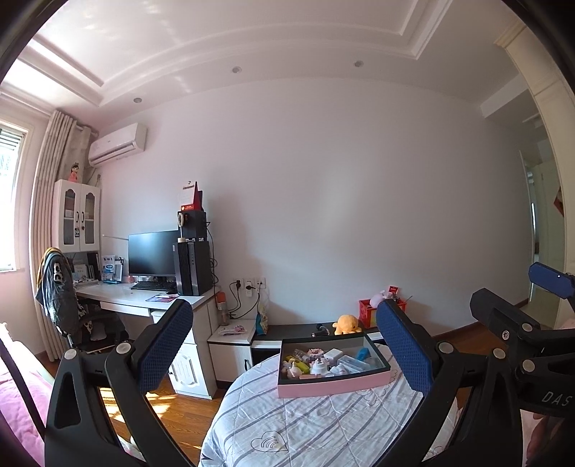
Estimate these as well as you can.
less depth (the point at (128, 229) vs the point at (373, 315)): point at (373, 315)
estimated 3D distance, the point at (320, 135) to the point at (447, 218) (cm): 136
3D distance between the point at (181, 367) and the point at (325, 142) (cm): 198
